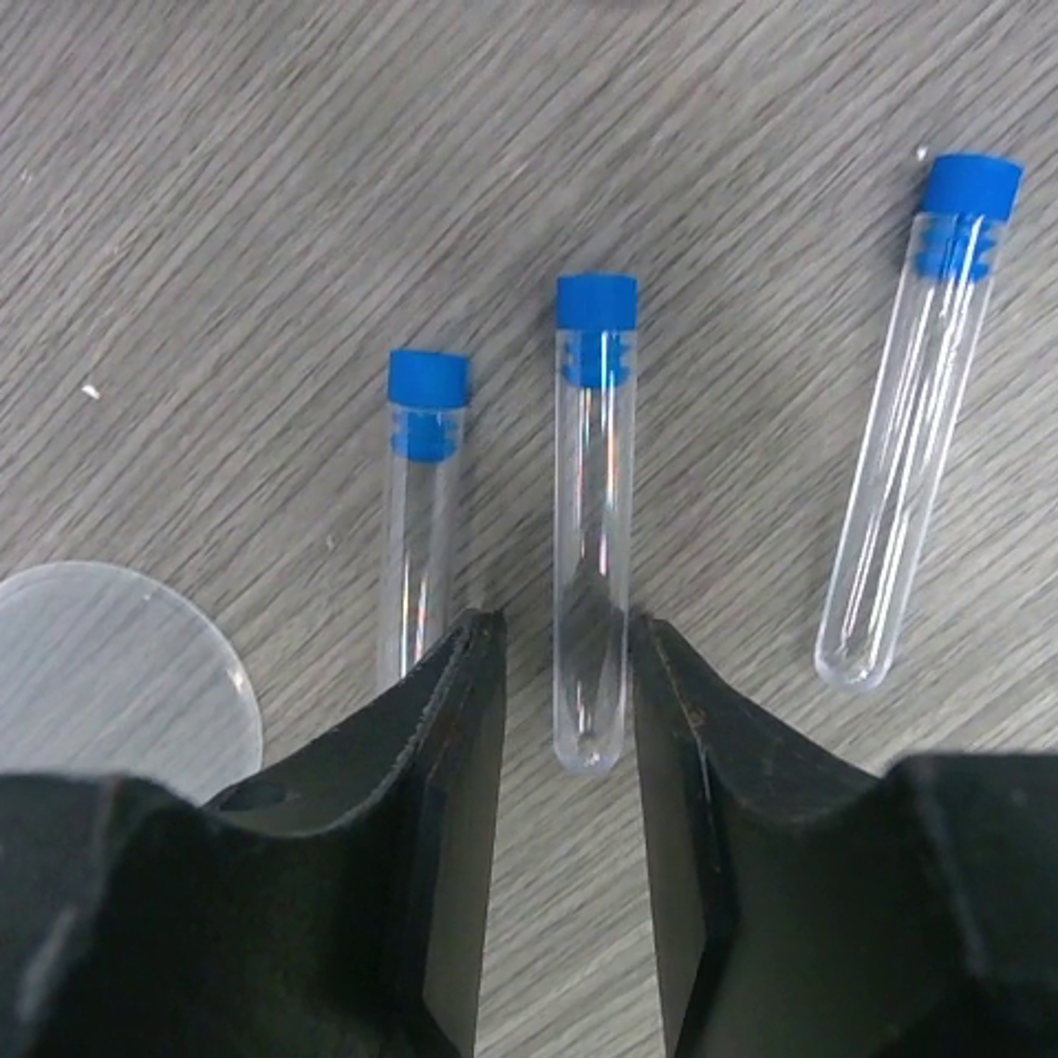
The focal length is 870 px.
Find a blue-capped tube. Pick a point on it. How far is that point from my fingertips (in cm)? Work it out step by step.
Where the fingertips would meet: at (566, 639), depth ≈ 14.9 cm
Blue-capped tube: at (968, 199), depth ≈ 12.4 cm
Ahead = object depth - fingertip depth = 12.4 - 14.9 = -2.5 cm
Right of the fingertips ≈ 5.9 cm
Down from the fingertips ≈ -6.7 cm
Total distance = sqrt(ahead^2 + right^2 + down^2) = sqrt((-2.5)^2 + 5.9^2 + (-6.7)^2) = 9.3 cm
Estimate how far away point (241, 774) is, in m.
0.17
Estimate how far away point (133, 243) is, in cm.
14.6
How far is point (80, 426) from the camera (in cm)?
15.4
